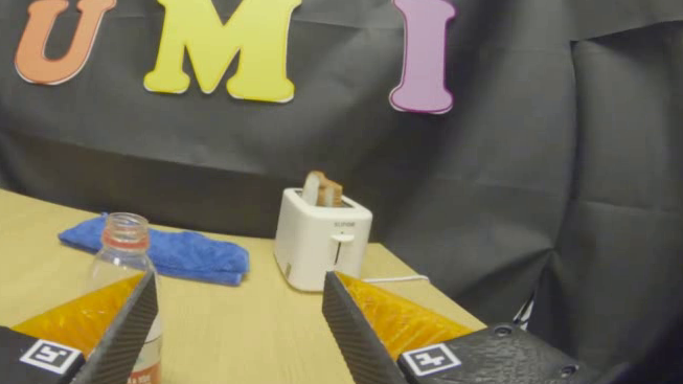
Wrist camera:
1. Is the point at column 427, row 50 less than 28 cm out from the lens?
No.
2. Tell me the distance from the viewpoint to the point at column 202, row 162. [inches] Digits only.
27
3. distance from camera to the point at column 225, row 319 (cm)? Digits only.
42
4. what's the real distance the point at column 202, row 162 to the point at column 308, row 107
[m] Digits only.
0.27
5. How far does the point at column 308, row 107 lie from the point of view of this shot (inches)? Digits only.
27
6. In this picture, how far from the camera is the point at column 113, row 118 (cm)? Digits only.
65
